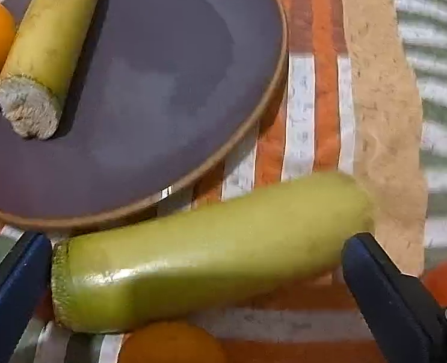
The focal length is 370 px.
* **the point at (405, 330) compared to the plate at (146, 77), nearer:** point at (405, 330)
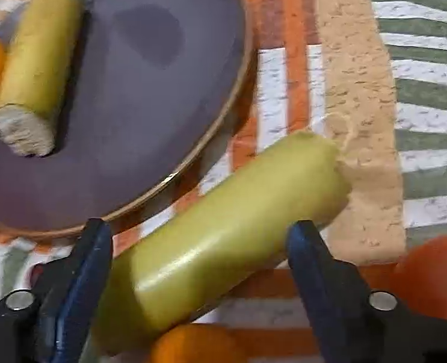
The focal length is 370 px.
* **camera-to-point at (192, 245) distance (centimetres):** 12.3
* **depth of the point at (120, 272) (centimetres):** 12.3
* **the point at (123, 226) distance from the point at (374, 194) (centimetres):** 10.5
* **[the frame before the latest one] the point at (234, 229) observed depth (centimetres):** 11.3
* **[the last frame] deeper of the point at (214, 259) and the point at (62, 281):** point at (214, 259)
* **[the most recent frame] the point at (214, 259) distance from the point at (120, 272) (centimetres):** 3.3
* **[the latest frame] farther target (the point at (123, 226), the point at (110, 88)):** point at (110, 88)
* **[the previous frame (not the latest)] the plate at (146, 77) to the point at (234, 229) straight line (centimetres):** 9.4
